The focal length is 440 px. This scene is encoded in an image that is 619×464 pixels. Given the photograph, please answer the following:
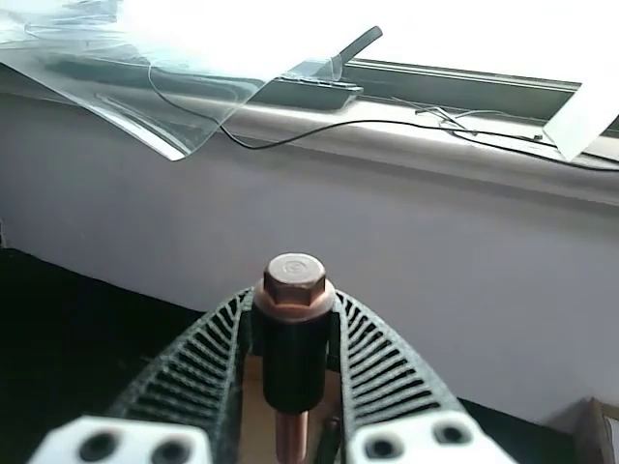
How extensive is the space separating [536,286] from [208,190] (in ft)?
1.201

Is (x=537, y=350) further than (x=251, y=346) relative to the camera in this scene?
Yes

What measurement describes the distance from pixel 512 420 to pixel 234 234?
368mm

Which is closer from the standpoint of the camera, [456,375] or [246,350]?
[246,350]

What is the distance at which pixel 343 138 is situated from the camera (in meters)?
0.412

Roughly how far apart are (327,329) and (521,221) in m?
0.332

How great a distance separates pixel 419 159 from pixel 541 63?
0.298m

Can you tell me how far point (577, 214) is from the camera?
37.6 cm

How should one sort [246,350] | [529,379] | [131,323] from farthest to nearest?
[131,323]
[529,379]
[246,350]

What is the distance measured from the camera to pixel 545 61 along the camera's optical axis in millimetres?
556

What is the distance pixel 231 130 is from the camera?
0.452m

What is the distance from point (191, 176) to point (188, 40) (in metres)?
0.170

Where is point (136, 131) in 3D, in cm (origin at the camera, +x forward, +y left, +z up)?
(38.9, 14.9, 8.3)

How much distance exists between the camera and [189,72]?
0.474 m

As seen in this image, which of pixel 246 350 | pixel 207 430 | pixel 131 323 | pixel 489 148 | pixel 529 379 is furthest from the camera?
pixel 131 323

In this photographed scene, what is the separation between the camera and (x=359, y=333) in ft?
0.364

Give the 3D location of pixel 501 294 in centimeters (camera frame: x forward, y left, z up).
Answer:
(42.8, -19.0, -6.7)

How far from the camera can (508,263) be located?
41.5 centimetres

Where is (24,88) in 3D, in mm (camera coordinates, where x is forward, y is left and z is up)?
(563, 360, 176)

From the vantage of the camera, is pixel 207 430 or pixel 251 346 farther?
pixel 251 346

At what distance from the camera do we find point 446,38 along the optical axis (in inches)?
22.99

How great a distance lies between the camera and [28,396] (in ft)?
1.439

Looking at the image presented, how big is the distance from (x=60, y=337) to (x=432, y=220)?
0.455 m
